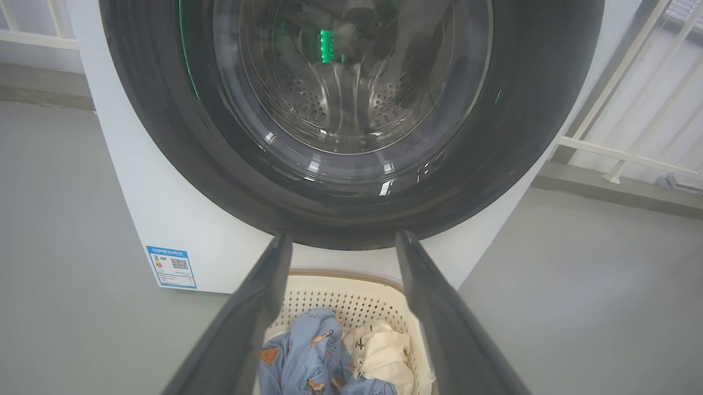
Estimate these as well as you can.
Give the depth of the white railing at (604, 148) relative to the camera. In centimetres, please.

Around 134.1 cm.

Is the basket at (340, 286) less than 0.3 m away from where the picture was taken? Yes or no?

No

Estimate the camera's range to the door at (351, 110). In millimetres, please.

Roughly 374 mm from the viewpoint.

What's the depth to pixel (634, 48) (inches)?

That's 42.6 in.

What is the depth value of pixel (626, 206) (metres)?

1.381 m.

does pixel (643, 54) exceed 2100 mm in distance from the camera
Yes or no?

No

